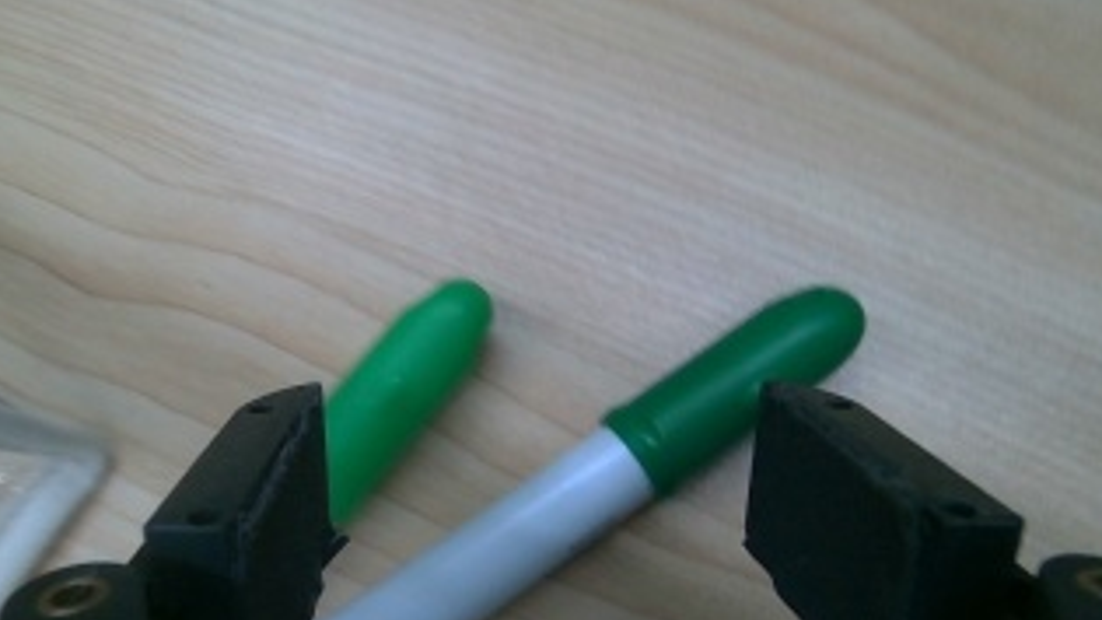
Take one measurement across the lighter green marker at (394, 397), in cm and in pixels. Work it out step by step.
True span ≈ 1.6 cm
Endpoints: (355, 365), (428, 424)
Apparent span = √((428 − 355)² + (424 − 365)²) = 94 px
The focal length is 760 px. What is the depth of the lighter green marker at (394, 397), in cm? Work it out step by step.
Distance from the camera = focal length × true span / apparent span = 760 × 1.6 / 94 = 12.9 cm
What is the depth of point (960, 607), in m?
0.067
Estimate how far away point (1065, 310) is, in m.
0.136
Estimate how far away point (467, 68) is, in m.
0.160
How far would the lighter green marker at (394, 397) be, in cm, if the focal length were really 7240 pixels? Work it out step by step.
Distance from the camera = focal length × true span / apparent span = 7240 × 1.6 / 94 = 123.2 cm
